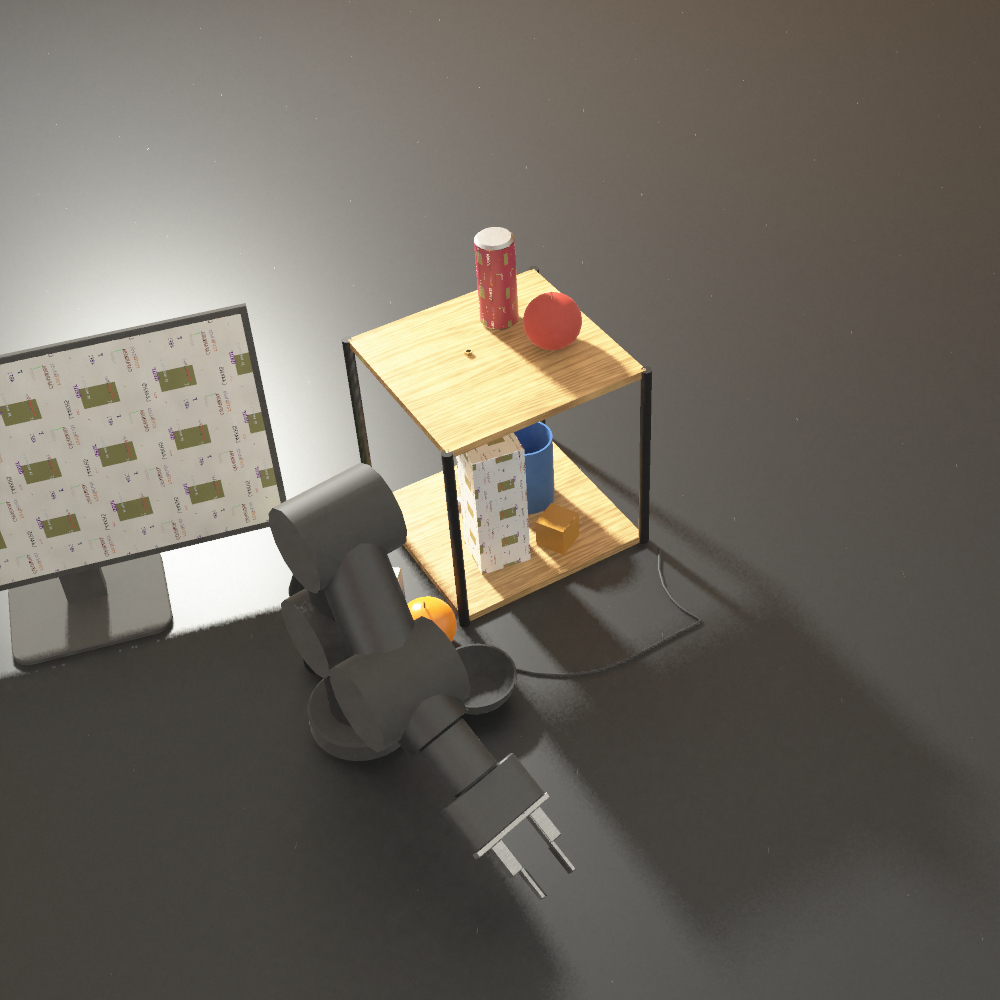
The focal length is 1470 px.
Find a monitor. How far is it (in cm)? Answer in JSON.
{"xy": [125, 473], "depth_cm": 194.1}
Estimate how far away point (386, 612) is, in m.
1.594
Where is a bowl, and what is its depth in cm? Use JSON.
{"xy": [487, 677], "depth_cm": 194.0}
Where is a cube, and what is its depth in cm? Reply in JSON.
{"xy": [557, 528], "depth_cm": 206.5}
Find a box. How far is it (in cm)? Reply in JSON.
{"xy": [495, 503], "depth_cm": 198.9}
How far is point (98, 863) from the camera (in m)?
1.765
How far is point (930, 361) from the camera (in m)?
2.386
